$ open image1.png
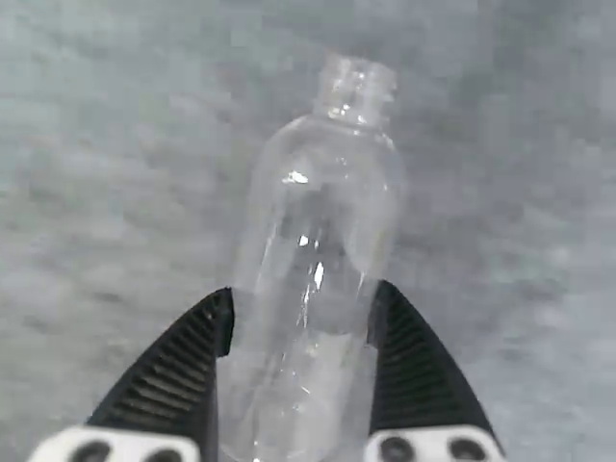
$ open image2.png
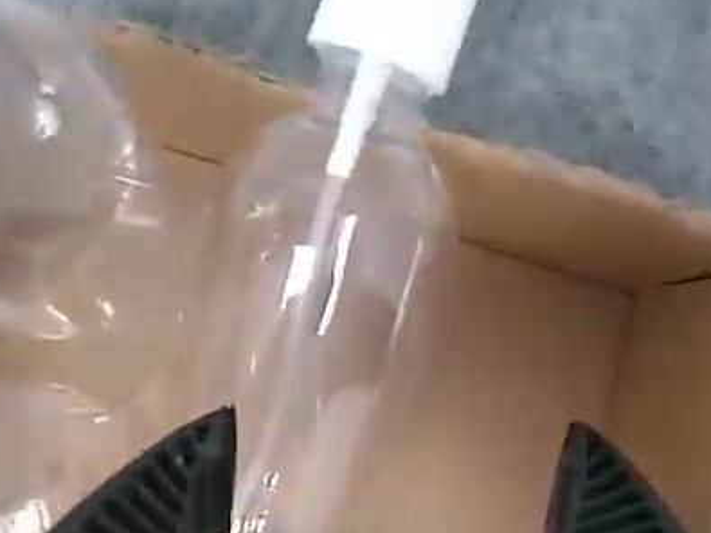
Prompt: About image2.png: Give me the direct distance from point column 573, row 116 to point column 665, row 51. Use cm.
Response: 3.0 cm

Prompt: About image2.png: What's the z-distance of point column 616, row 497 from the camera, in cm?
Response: 11.0 cm

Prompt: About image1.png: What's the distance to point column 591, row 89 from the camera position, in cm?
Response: 13.6 cm

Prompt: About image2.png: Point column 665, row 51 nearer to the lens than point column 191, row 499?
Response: nope

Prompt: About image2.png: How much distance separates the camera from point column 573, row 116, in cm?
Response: 22.1 cm

